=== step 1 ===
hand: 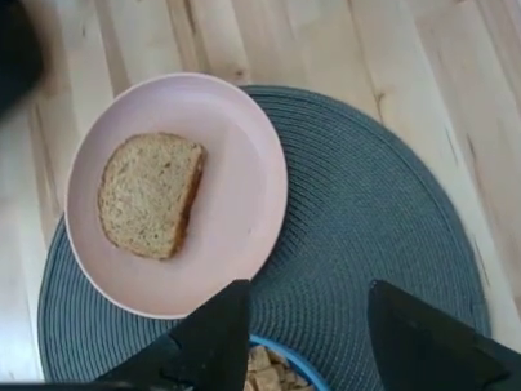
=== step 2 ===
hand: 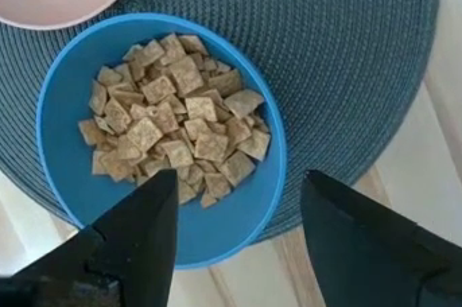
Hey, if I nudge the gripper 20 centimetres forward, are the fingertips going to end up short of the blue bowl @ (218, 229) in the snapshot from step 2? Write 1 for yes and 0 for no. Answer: 0
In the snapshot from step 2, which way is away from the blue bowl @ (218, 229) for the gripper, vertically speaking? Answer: up
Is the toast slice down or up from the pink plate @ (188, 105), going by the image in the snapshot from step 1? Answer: down
